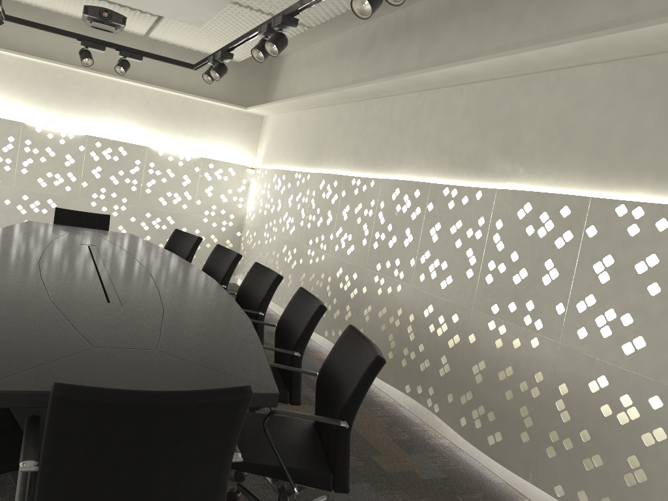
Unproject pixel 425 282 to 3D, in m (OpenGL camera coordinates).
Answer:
(0.54, -0.19, -3.46)

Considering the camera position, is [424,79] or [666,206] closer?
[666,206]

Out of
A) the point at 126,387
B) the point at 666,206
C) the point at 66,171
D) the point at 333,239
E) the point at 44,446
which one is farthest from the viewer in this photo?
the point at 66,171

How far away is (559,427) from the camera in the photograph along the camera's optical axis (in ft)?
8.20

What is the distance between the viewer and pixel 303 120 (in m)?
5.70

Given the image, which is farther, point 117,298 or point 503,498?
point 503,498

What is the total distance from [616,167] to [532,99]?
67cm

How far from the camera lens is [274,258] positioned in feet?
18.9

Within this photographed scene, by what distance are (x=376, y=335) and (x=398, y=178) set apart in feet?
3.59

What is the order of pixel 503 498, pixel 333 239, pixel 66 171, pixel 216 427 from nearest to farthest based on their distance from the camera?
pixel 216 427, pixel 503 498, pixel 333 239, pixel 66 171

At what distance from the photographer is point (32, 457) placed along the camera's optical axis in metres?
1.23

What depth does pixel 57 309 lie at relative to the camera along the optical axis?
2.02m

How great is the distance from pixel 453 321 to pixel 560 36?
1.55 meters

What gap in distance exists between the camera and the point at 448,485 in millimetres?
2678

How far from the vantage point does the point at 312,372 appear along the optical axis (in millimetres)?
2178

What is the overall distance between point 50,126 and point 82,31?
3.33 ft

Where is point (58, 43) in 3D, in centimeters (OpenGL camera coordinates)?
(-277, 208, -581)

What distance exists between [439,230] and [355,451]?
4.42 ft

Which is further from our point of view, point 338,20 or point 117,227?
point 117,227

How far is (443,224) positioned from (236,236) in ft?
12.5

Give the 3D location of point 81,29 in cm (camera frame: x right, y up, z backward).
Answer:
(-256, 225, -588)

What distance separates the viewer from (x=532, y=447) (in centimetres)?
261

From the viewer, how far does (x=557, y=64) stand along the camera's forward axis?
108 inches
